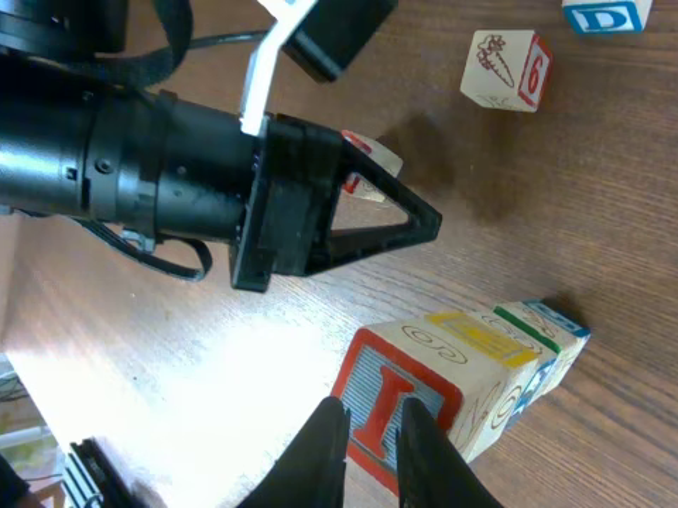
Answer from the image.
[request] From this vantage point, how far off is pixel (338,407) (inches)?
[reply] 3.4
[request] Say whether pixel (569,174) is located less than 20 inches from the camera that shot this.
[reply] Yes
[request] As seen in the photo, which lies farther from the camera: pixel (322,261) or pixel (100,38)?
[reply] pixel (322,261)
